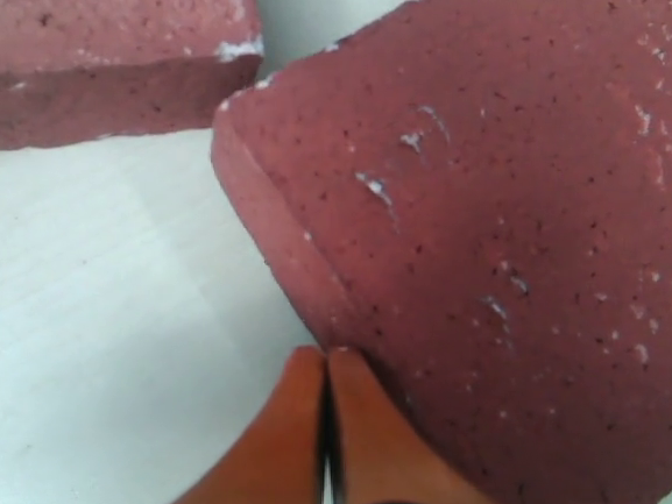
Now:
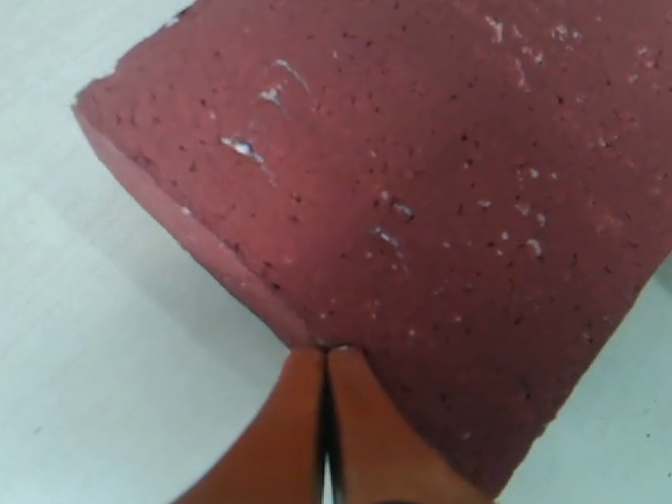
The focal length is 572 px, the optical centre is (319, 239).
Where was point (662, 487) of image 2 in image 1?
out of view
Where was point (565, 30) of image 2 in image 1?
out of view
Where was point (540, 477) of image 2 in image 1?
out of view
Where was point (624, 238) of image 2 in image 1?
out of view
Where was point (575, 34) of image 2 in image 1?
out of view
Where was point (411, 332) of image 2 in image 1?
moved
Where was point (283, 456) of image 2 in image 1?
on the gripper
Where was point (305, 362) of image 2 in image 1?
on the gripper
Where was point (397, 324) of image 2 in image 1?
moved
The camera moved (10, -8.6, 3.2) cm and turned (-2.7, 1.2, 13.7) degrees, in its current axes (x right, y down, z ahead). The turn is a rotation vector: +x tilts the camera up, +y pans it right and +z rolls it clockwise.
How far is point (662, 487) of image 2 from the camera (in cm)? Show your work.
Match in image 1: out of view, so can't triangulate
Depth ~ 18.2 cm
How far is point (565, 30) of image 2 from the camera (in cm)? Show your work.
Match in image 1: out of view, so can't triangulate
Depth ~ 13.7 cm
